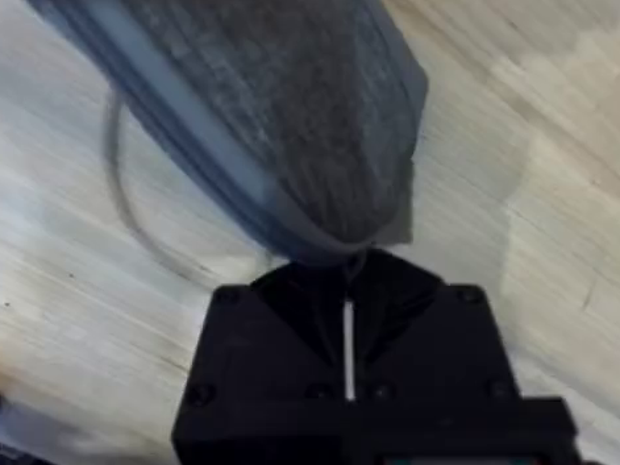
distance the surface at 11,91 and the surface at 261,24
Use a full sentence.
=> The direct distance between the surface at 11,91 and the surface at 261,24 works out to 123 millimeters.
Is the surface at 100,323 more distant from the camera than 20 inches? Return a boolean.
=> False
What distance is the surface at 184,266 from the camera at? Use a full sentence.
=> In camera coordinates, the surface at 184,266 has a depth of 227 millimeters.
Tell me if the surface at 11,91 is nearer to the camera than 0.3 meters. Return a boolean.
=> True
